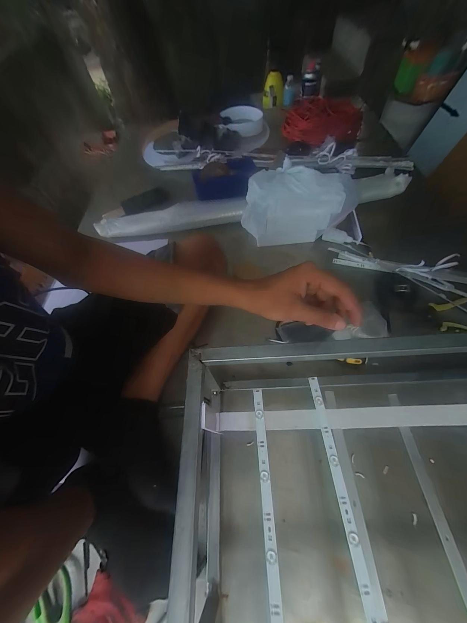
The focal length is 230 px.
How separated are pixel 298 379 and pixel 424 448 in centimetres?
23.0

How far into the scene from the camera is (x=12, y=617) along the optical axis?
0.174 metres

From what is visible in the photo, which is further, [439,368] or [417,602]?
[439,368]

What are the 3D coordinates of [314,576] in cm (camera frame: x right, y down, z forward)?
(11.8, 38.8, 33.0)

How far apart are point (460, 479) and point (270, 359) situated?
1.261 feet

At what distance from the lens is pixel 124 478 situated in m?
0.375

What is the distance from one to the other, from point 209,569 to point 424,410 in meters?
0.387

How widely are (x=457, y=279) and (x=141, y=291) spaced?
0.690m

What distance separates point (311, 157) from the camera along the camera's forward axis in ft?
2.473

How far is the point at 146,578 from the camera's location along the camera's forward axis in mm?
331

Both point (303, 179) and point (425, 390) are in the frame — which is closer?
point (425, 390)

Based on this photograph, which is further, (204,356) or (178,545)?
(204,356)

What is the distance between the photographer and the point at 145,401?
1.467 ft

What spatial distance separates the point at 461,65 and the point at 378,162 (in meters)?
1.491

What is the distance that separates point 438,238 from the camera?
89.4cm

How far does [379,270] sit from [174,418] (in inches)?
23.39

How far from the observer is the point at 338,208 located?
22.35 inches

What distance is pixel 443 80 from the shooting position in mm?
1300

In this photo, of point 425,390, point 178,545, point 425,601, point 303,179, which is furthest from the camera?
point 303,179

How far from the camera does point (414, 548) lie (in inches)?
12.71

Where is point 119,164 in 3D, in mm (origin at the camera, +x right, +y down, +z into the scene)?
(-826, -1067, 1636)

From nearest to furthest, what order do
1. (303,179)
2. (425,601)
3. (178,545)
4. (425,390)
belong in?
(178,545)
(425,601)
(425,390)
(303,179)

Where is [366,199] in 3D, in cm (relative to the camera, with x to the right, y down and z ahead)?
(39.0, -32.9, 65.8)
